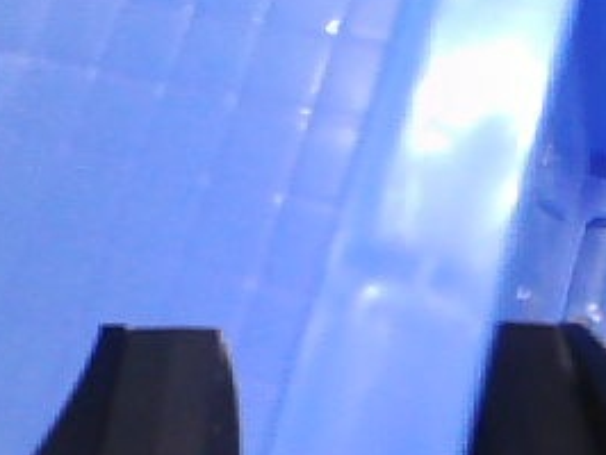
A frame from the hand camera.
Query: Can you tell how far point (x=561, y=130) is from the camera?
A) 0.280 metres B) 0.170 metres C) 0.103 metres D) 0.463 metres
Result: A
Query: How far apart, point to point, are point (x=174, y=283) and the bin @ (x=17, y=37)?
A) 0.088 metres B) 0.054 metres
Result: A
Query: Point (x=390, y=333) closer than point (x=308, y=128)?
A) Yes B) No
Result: A
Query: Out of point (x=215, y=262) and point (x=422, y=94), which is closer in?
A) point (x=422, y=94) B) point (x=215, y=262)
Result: A
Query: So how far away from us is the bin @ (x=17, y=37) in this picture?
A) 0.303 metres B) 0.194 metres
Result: A
